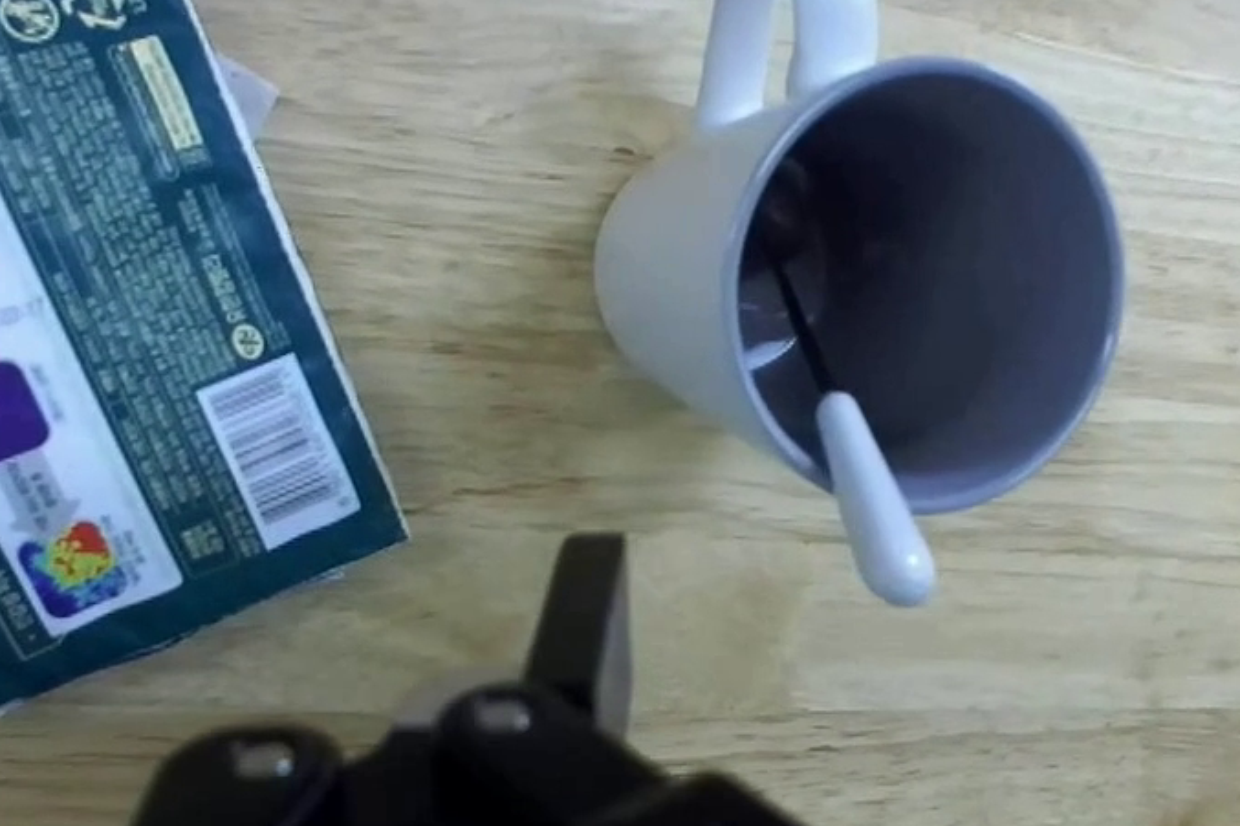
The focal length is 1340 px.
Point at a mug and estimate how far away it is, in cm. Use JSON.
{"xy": [896, 189], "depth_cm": 32.5}
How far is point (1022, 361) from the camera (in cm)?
28.6
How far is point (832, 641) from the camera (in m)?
0.40
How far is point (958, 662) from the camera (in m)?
0.41
